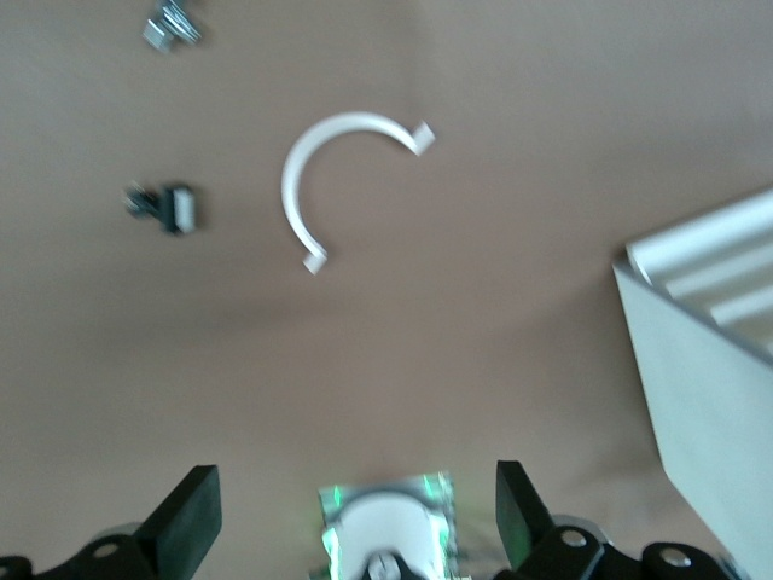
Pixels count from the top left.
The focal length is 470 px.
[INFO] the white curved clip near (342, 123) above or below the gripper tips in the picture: above
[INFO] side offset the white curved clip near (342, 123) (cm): left by 4
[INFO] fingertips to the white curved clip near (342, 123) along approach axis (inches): 13
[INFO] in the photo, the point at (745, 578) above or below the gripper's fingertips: below
